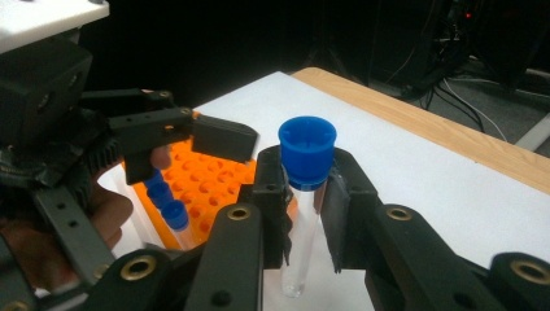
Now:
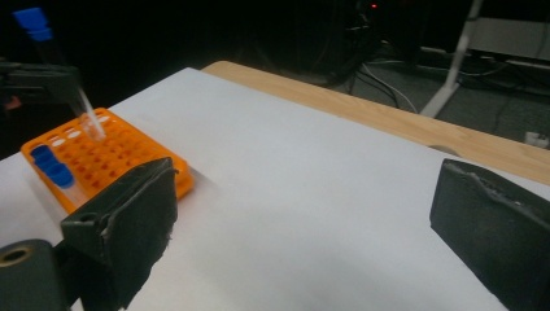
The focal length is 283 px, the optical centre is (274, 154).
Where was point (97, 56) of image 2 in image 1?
[179, 46]
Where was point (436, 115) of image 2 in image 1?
[535, 149]
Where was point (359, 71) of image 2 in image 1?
[439, 87]
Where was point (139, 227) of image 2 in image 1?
on the gripper
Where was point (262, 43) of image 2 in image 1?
[338, 46]
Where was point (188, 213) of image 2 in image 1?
[293, 262]
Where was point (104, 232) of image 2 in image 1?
on the gripper
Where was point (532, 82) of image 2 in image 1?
out of view
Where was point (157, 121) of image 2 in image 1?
hidden
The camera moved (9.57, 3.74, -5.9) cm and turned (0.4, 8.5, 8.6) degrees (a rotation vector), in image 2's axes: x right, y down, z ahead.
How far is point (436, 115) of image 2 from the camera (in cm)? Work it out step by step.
In image 1: (535, 149)
Lens distortion: small
Without the rotation = (535, 149) rotated by (-0.4, -8.5, -8.6) degrees = (463, 120)
Disparity in x = 463 - 436 = 27 px
Pixels from centre = 463 - 274 = 189 px
Depth = (focal length * move right - pixels from centre * move ahead) / disparity = (283 * 9.57 - 189 * (-5.9)) / 27 = (2708.31 - (-1115.1)) / 27 = 3823.41 / 27 = 141.6 cm
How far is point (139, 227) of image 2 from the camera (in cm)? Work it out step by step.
In image 1: it moves with the camera, so can't triangulate
Estimated depth: about 6.9 cm
